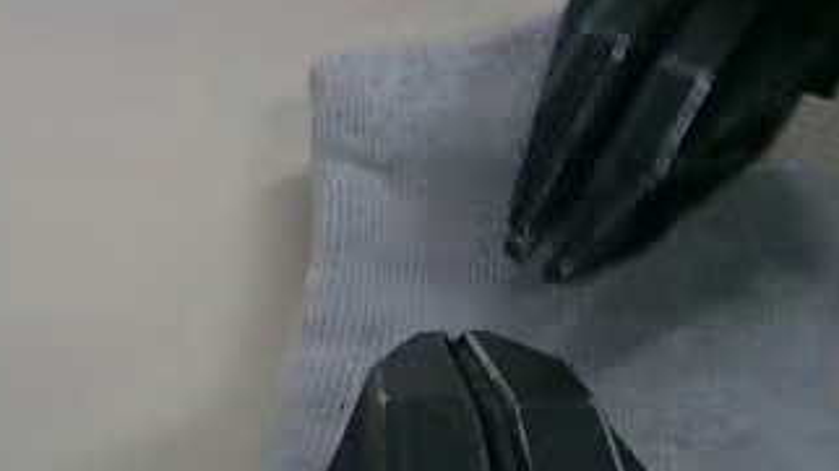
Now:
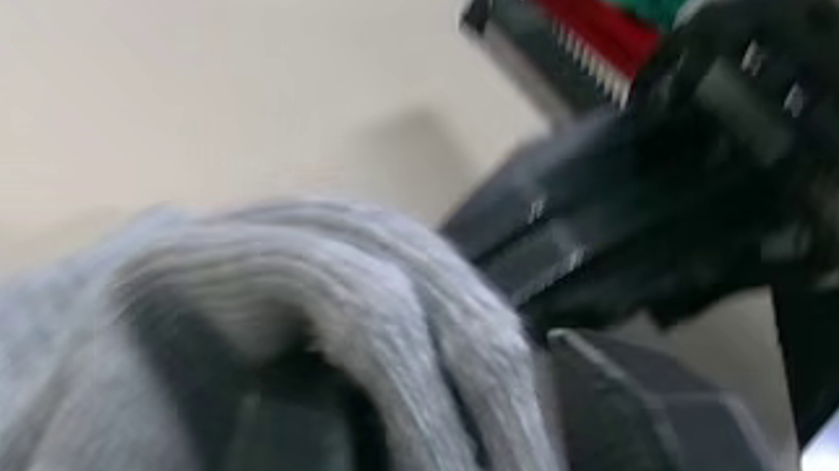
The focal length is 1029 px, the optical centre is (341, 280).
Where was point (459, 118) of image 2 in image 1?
out of view
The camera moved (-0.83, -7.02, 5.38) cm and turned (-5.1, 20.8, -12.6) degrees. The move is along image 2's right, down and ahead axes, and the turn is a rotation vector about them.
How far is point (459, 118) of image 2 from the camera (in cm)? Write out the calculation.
Match in image 1: out of view, so can't triangulate
Depth by eye ≈ 25.8 cm
